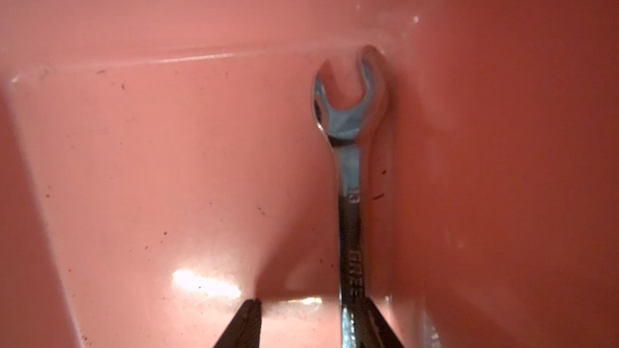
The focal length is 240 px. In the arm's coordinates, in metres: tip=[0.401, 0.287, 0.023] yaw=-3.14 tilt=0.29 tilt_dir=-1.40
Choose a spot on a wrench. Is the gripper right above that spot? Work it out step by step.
Wrench: pixel (348, 127)
Spot straight below the gripper: (306, 299)
Offset right in the image ~ 0.015 m
Offset up in the image ~ 0.068 m
Image right, in the arm's axes = (cos(yaw), sin(yaw)) = (cos(-3.14), sin(-3.14)) = (-1.000, -0.002)
Image up, in the arm's axes = (-sin(yaw), cos(yaw)) = (0.002, -1.000)
Move = offset right * image right + offset up * image up = 0.015 * (-1.000, -0.002) + 0.068 * (0.002, -1.000) = (-0.015, -0.068) m
New position = tip + move = (0.401, 0.287) + (-0.015, -0.068) = (0.386, 0.219) m
Distance to move = sqrt((-0.015)**2 + (-0.068)**2) = 0.070 m
Lined up (within 0.02 m)? 0.070 >= 0.02, so no
